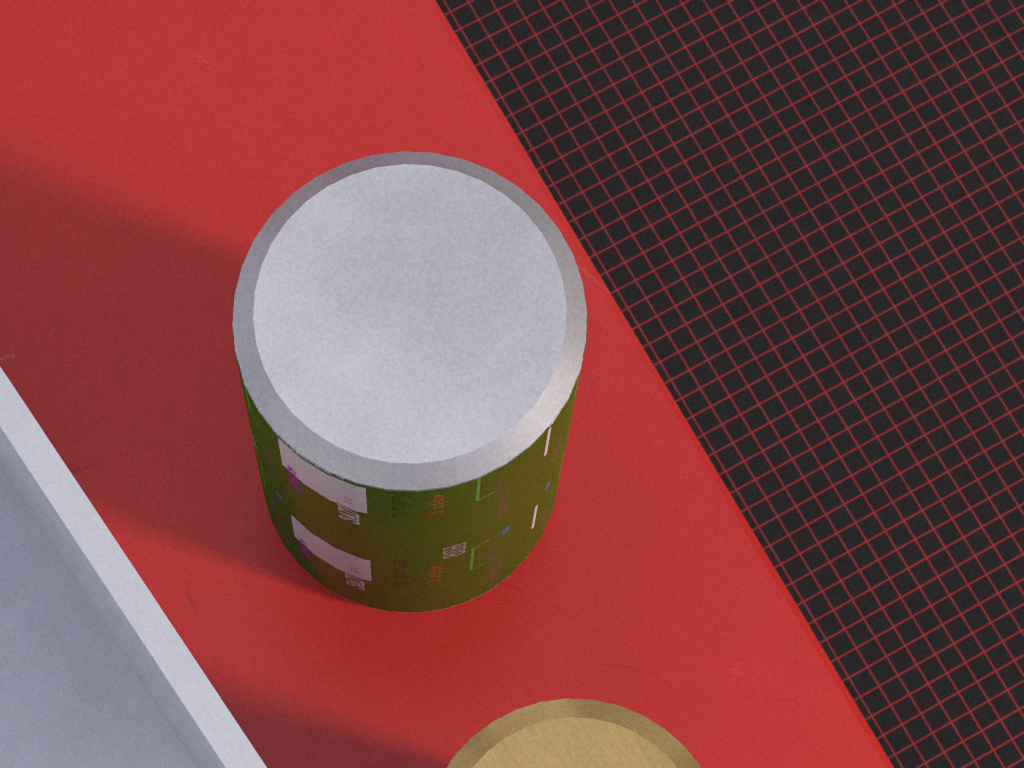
Prompt: Work out whether the surface at x=621, y=99 or the surface at x=455, y=275 is the more distant one.
Response: the surface at x=621, y=99

Prompt: Quick sanity check: the surface at x=541, y=517 more than 800 millimetres out from the camera? Yes or no?
Response: no

Prompt: Do you think the surface at x=706, y=385 or the surface at x=183, y=193 is closer to the camera?
Response: the surface at x=183, y=193

Prompt: Verify: the can near x=409, y=376 has smaller depth from the camera than the surface at x=260, y=182. Yes or no?
Response: yes

Prompt: Give me the range from the camera to the surface at x=281, y=518. I need it in mm. Write numbers in words.
Response: six hundred twenty-six millimetres

